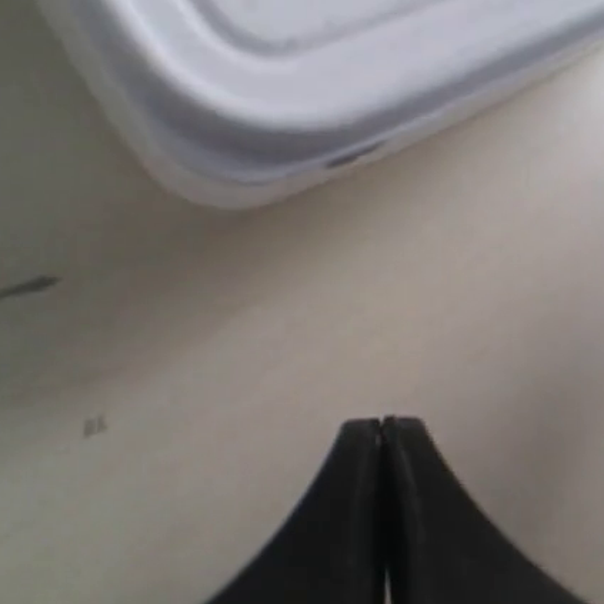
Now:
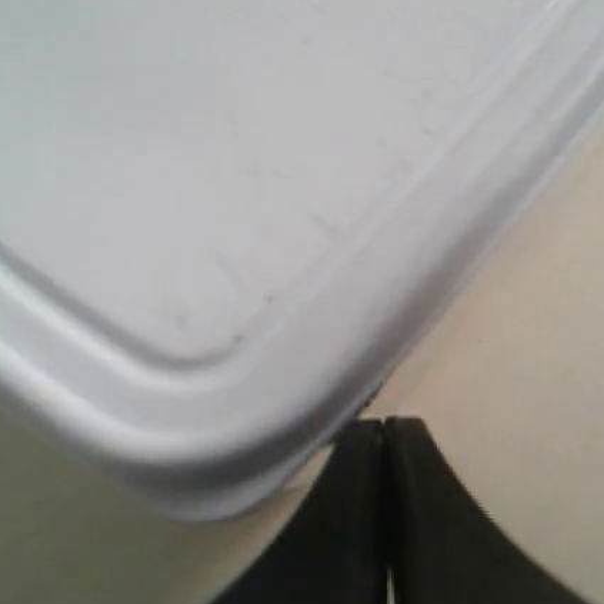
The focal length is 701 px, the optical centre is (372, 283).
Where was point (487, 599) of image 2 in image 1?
on the gripper
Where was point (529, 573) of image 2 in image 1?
on the gripper
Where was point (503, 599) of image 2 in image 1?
on the gripper
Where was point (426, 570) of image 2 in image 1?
on the gripper
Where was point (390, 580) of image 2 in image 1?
on the gripper
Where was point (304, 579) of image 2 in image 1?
on the gripper
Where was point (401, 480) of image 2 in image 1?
on the gripper
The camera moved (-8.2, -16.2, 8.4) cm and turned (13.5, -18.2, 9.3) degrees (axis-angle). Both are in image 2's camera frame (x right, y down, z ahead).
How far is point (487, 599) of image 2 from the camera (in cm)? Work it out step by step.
Match in image 1: it moves with the camera, so can't triangulate
Estimated depth ≈ 6.7 cm
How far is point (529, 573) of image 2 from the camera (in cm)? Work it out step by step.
Match in image 1: it moves with the camera, so can't triangulate
Estimated depth ≈ 7.2 cm
